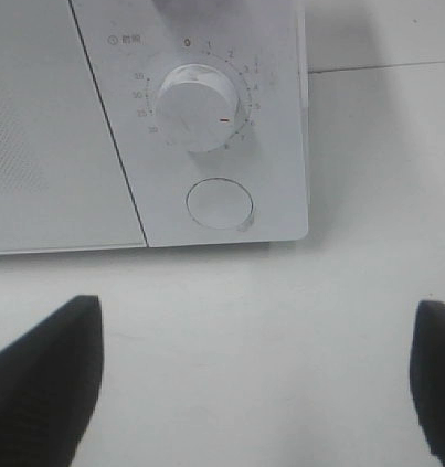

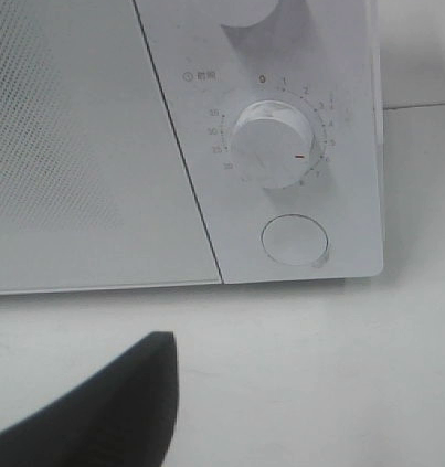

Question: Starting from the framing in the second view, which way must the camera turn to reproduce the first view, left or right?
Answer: right

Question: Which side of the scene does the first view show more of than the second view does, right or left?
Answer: right

